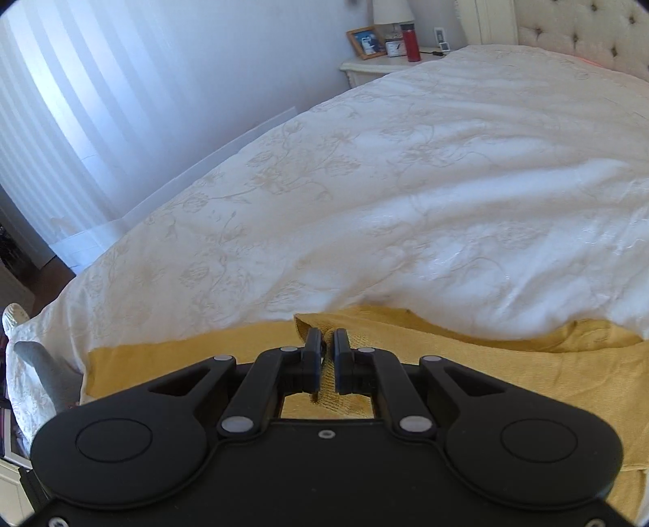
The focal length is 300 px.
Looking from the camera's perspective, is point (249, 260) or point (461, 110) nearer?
point (249, 260)

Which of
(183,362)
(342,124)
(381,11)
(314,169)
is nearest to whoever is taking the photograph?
(183,362)

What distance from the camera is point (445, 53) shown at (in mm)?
1057

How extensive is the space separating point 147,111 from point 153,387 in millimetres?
1272

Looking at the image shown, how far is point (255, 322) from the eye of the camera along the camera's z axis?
35.6 centimetres

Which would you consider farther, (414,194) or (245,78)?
(245,78)

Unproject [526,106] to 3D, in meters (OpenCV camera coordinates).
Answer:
(0.416, -0.341, 0.476)

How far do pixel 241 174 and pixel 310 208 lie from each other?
201mm

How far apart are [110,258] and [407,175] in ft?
1.90

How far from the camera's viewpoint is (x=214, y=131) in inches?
44.82

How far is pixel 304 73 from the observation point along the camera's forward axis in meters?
1.22

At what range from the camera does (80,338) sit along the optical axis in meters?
0.41

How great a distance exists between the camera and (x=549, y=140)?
392 mm

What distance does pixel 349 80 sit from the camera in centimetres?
133.5

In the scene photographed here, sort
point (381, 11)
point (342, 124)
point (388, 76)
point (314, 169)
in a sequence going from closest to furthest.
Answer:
point (314, 169) < point (342, 124) < point (388, 76) < point (381, 11)

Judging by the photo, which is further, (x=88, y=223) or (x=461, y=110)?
(x=88, y=223)

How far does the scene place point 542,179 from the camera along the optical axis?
1.147 feet

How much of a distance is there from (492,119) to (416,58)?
0.82 metres

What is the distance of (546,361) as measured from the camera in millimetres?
231

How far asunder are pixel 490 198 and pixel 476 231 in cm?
6.4

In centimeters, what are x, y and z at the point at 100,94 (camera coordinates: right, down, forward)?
(-87.9, -66.1, 76.4)

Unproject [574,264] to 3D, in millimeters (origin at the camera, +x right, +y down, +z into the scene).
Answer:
(292, -2, 276)

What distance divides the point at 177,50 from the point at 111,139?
0.44 m
